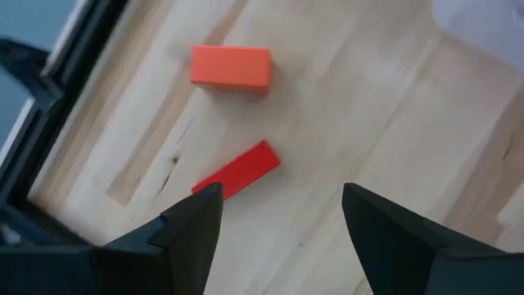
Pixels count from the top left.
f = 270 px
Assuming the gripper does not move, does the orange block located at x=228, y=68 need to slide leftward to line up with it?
No
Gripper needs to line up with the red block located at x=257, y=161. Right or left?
Left
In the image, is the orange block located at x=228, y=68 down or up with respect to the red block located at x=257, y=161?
Up
